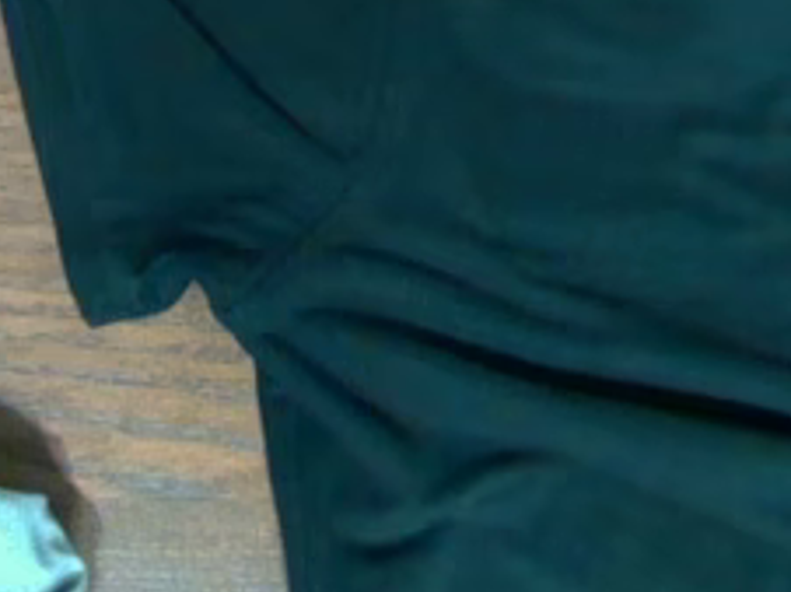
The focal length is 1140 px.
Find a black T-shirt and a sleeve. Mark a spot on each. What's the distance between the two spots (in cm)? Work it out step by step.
Black T-shirt: at (757, 243), depth ≈ 41.2 cm
Sleeve: at (197, 33), depth ≈ 41.4 cm
Gap in the image plane ≈ 21.7 cm
Depth gap = 41.4 - 41.2 = 0.2 cm
Total distance = √(gap in the image plane² + depth gap²) = √(21.7² + 0.2²) = 21.7 cm
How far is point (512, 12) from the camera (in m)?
0.42
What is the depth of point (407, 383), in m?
0.39
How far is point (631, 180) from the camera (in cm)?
41.4
